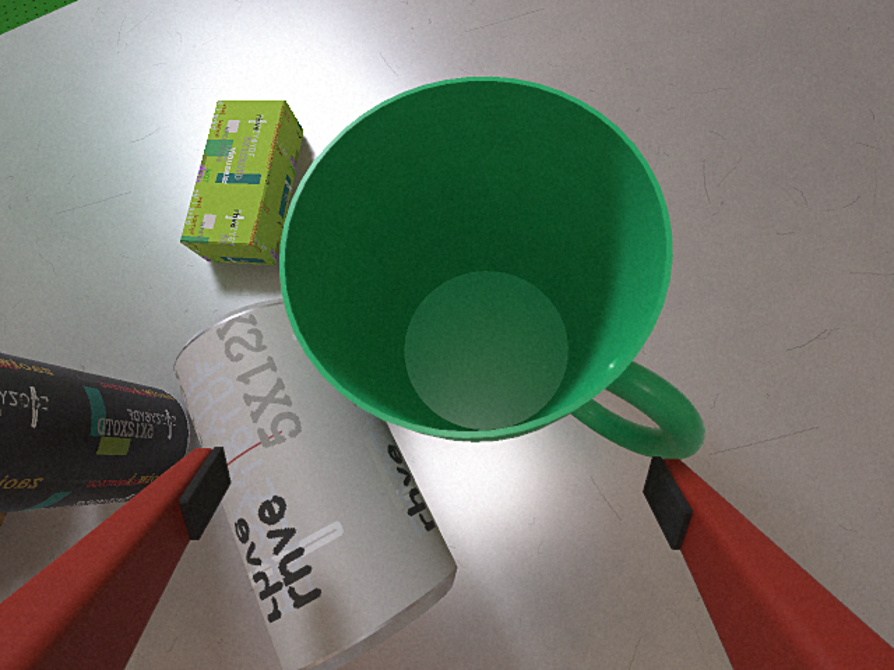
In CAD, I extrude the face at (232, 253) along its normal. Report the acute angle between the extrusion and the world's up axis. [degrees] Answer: 90°
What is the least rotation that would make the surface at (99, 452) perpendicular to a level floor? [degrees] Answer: 0°
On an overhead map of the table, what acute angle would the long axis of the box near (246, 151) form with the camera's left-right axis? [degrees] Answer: 84°
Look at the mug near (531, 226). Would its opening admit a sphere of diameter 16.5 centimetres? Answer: Nope
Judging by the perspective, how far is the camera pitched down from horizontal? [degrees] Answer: 73°
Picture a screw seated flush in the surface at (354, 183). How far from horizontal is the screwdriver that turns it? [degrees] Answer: 2°
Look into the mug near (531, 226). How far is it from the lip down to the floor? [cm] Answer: 11.0 centimetres
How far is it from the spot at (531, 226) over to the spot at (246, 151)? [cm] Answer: 15.2 centimetres
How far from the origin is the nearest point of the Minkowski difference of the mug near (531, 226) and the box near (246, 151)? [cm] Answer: 7.5 centimetres
